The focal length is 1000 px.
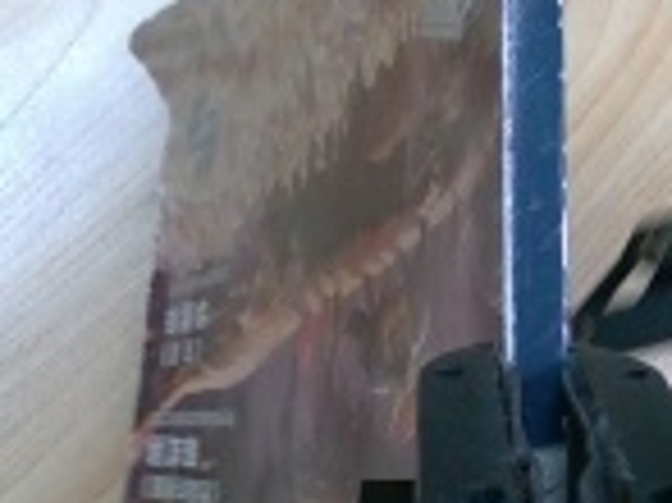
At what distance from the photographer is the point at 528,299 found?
10.4 centimetres

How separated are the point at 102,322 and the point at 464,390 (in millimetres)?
218

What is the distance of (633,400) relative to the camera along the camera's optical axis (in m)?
0.09

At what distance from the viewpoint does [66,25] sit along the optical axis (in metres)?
0.32

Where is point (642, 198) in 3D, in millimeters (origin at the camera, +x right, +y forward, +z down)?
(110, 352, -19)

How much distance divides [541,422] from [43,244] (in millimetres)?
229

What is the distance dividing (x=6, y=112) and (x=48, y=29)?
0.098 feet

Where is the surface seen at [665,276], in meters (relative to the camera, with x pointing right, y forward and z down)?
(0.061, 0.179, 0.005)

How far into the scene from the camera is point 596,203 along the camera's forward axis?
1.140ft

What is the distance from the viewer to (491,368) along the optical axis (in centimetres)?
10.2

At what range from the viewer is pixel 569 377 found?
0.10 m

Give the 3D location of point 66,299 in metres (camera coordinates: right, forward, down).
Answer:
(-0.078, 0.298, 0.015)

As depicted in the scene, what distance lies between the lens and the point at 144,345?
0.971ft

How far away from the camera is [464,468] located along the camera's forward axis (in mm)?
82

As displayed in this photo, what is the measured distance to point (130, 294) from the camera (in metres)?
0.30
